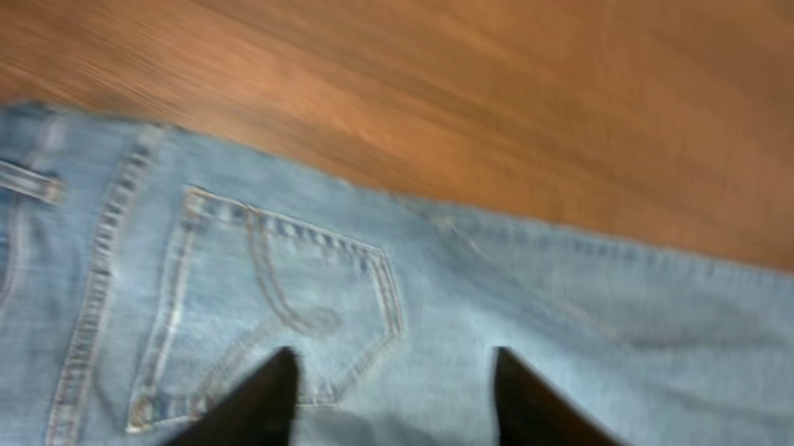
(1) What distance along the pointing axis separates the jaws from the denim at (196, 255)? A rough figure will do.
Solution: Approximately 151mm.
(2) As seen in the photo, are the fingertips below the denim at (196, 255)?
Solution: Yes.
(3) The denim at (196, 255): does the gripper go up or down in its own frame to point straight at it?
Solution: The gripper should go down.
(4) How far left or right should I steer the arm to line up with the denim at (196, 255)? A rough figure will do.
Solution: Probably 128mm to the left.
